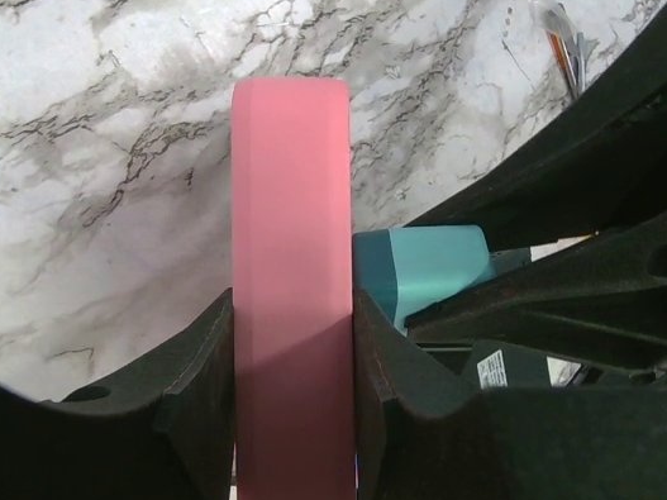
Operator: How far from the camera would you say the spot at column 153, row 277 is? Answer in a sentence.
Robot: It's 0.214 m away.
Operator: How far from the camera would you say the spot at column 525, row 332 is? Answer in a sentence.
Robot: It's 0.166 m away.
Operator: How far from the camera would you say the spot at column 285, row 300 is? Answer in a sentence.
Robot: It's 0.121 m away.
